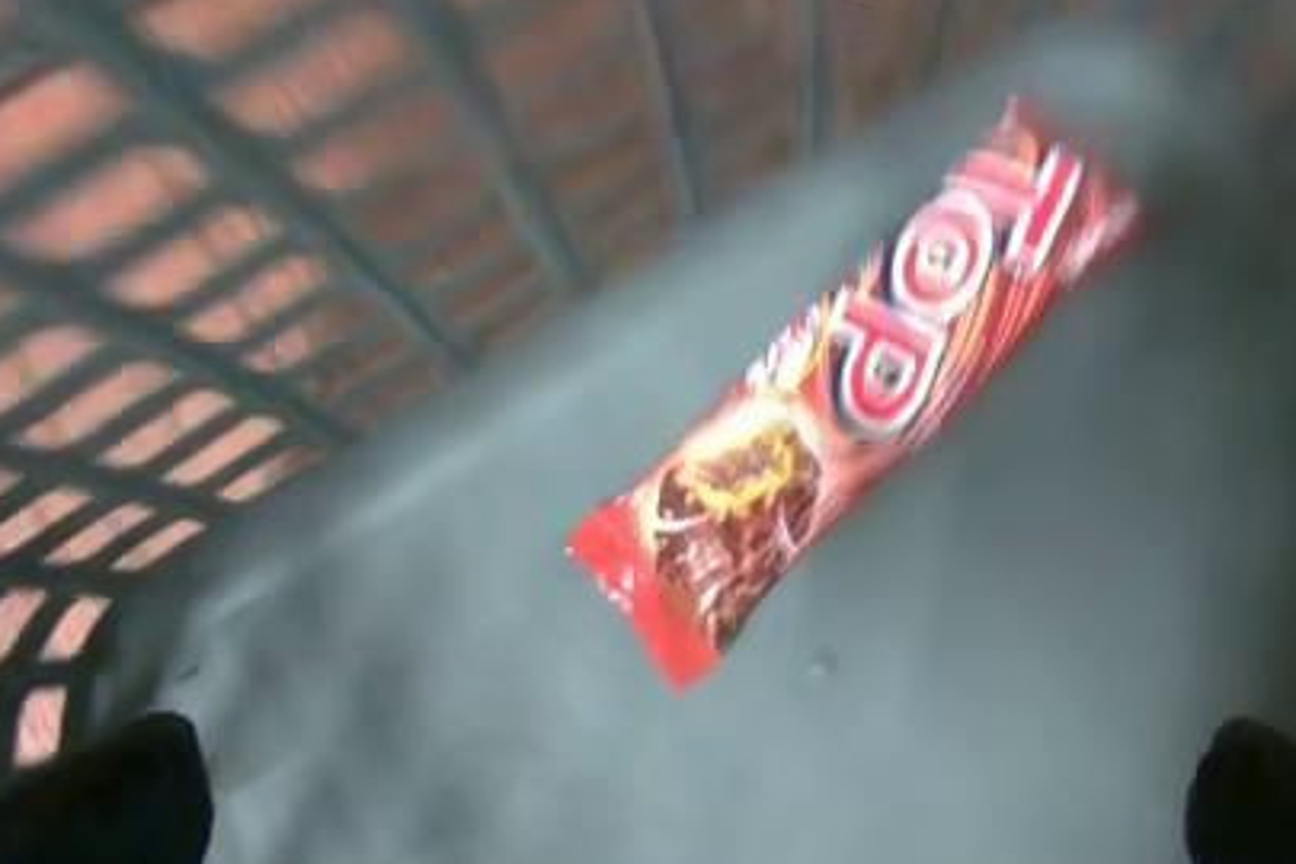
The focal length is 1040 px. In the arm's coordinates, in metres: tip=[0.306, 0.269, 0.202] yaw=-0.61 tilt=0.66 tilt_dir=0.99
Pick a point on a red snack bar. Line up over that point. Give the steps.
Red snack bar: pixel (856, 382)
Where the gripper would land: (704, 677)
Gap right in the image ≈ 0.039 m
Gap up in the image ≈ 0.076 m
Image right, in the arm's axes = (cos(yaw), sin(yaw)) = (cos(-0.61), sin(-0.61)) = (0.820, -0.573)
Image up, in the arm's axes = (-sin(yaw), cos(yaw)) = (0.573, 0.820)
Move = gap right · image right + gap up · image up = 0.039 · (0.820, -0.573) + 0.076 · (0.573, 0.820) = (0.076, 0.040) m
New position = tip + move = (0.306, 0.269) + (0.076, 0.040) = (0.382, 0.309) m
Length of the move = √(0.076² + 0.040²) = 0.086 m
Lined up already (within 0.02 m)? 0.086 ≥ 0.02, so no
